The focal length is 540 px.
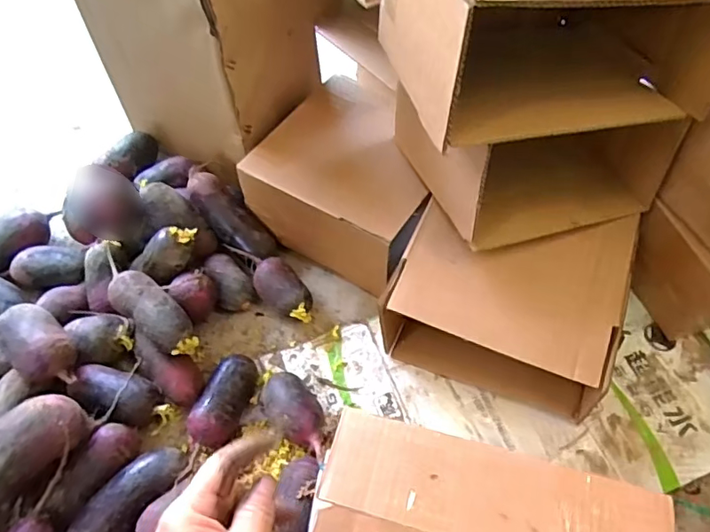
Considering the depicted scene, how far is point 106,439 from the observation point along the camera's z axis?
650 millimetres

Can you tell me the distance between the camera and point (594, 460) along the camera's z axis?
26.09 inches

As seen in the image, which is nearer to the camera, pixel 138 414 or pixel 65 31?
pixel 138 414

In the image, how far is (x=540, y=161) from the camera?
2.100 feet

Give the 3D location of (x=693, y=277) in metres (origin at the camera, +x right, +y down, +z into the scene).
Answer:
(0.431, 0.015, 0.689)

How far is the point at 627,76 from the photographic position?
0.611 meters

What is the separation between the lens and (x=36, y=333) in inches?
26.25

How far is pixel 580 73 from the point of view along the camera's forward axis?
2.046 ft

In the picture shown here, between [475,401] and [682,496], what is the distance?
261 millimetres

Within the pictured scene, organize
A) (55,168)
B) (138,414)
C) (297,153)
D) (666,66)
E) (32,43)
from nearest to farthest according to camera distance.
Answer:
(666,66), (138,414), (297,153), (55,168), (32,43)

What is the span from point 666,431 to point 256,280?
22.63 inches

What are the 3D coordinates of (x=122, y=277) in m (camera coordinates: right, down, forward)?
(-0.302, 0.014, 0.703)

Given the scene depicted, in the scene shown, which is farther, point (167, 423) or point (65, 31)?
point (65, 31)

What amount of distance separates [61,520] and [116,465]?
0.076m

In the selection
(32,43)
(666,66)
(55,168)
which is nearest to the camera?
(666,66)

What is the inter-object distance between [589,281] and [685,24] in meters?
0.282

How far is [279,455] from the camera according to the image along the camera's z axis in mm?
674

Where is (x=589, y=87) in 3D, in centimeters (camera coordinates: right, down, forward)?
(25.8, -19.7, 59.6)

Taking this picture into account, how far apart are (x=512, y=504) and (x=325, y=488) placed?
0.442 ft

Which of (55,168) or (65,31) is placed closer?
(55,168)

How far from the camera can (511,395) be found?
0.715m

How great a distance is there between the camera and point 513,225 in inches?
25.51

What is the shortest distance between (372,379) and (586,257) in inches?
12.28
